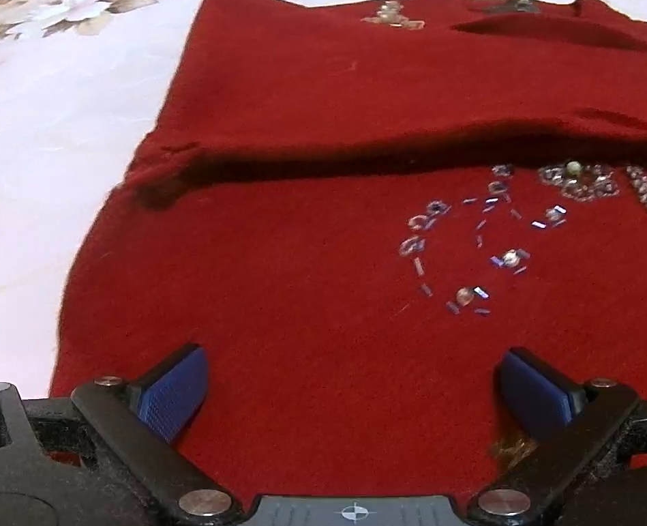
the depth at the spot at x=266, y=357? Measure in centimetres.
about 14.9 cm
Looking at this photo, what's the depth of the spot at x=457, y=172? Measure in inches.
about 7.9 in
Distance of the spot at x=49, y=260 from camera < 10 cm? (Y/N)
N
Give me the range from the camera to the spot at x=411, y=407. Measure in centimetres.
about 13.6 cm
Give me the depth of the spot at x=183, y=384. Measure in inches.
about 4.9 in
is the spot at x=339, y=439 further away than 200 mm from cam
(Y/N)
N
